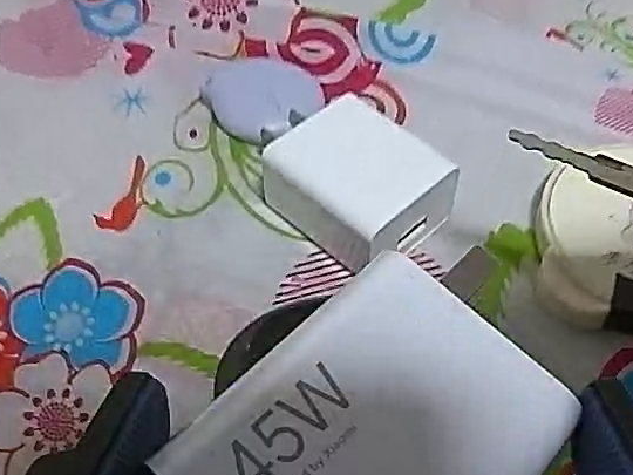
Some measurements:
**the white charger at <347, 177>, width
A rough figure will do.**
5cm

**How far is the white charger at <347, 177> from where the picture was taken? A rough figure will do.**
20cm

